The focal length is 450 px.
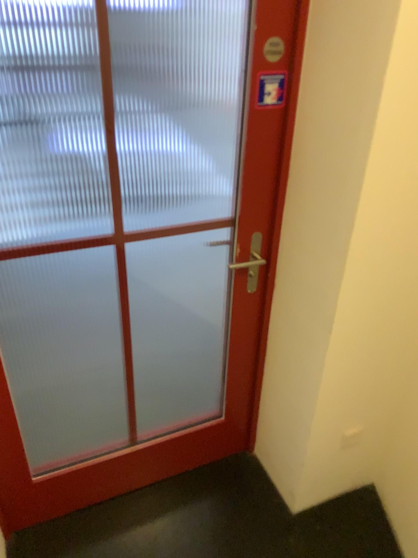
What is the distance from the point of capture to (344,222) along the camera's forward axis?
1.18m

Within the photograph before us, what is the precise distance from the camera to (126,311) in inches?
57.8

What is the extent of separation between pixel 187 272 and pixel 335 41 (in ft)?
5.97

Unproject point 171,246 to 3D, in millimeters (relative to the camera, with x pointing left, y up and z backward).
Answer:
(220, 162, -2766)

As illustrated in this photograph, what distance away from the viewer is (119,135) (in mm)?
2637

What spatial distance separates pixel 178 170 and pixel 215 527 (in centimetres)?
174

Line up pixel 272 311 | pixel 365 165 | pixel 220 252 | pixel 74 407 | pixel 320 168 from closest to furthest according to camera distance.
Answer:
1. pixel 365 165
2. pixel 320 168
3. pixel 272 311
4. pixel 74 407
5. pixel 220 252

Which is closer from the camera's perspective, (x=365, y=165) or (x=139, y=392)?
(x=365, y=165)

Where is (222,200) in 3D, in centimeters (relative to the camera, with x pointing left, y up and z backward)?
(-7, 37, -231)

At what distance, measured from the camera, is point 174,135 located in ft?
8.04

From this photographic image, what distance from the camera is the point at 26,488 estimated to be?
62.8 inches

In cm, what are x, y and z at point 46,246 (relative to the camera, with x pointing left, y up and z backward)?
(48, 8, -136)

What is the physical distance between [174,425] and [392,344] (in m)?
0.95

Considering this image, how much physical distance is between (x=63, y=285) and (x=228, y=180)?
1.47 metres

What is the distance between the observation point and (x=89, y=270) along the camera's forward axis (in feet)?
10.7

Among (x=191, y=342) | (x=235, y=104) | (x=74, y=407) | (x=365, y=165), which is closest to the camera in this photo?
(x=365, y=165)

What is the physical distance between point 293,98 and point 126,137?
1.59 m

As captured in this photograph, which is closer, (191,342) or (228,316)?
(228,316)

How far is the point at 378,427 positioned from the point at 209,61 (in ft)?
5.56

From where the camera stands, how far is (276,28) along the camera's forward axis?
1192 millimetres

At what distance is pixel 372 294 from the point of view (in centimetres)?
134

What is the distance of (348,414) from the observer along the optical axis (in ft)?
5.19

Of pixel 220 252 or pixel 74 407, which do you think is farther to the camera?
pixel 220 252
